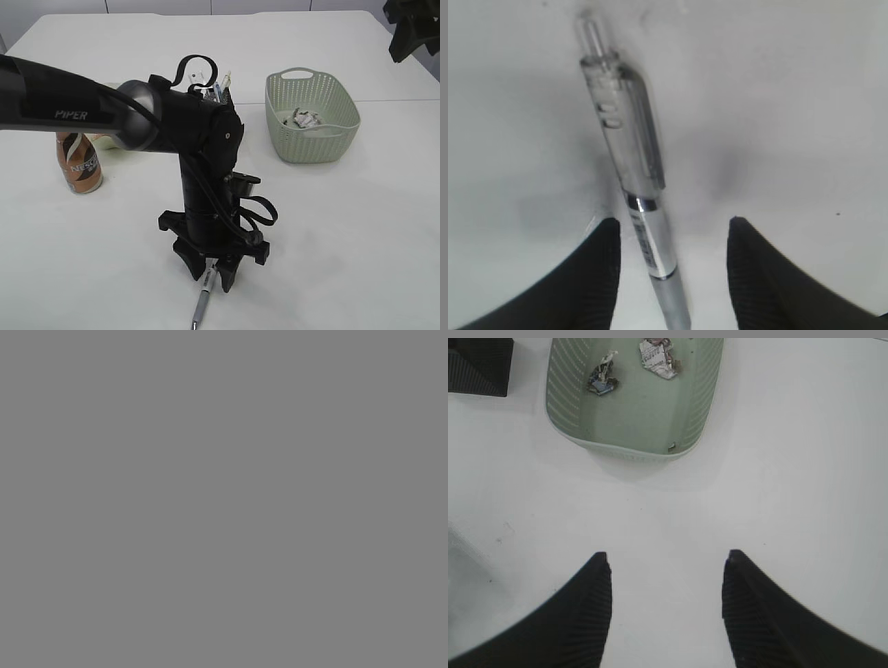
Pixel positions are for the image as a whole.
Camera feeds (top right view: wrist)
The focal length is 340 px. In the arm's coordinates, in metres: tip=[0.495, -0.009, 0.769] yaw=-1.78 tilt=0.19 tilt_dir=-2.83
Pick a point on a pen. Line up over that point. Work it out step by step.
Pen: pixel (629, 172)
Spot straight below the gripper: (673, 236)
Error right in the picture: about -0.014 m
Error up in the picture: about 0.030 m
Picture right, in the arm's axes = (cos(yaw), sin(yaw)) = (cos(-1.78), sin(-1.78)) = (-0.208, -0.978)
Picture up, in the arm's axes = (-sin(yaw), cos(yaw)) = (0.978, -0.208)
Move = error right * picture right + error up * picture up = -0.014 * (-0.208, -0.978) + 0.030 * (0.978, -0.208) = (0.032, 0.007) m
Target = tip + move = (0.495, -0.009) + (0.032, 0.007) = (0.527, -0.002) m
Length of the move = sqrt(0.032^2 + 0.007^2) = 0.033 m
Lined up before moving (within 0.02 m)? 0.033 >= 0.02, so no
